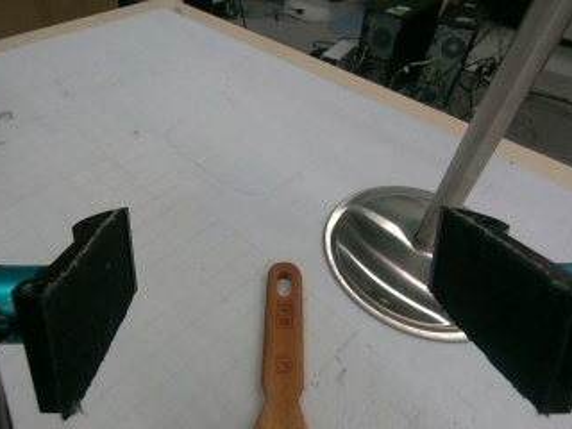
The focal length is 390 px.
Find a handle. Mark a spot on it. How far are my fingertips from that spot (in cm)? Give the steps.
Where the fingertips would meet: pixel (271, 236), depth ≈ 11.2 cm
Handle: pixel (285, 369), depth ≈ 22.6 cm
Forward = object depth − fingertip depth = 22.6 − 11.2 = 11.4 cm
Right of the fingertips ≈ 1.7 cm
Down from the fingertips ≈ 8.4 cm
Distance = √(forward² + right² + down²) = √(11.4² + 1.7² + 8.4²) = 14.3 cm
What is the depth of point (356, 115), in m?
0.44
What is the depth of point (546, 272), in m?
0.07
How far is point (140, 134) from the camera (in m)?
0.41
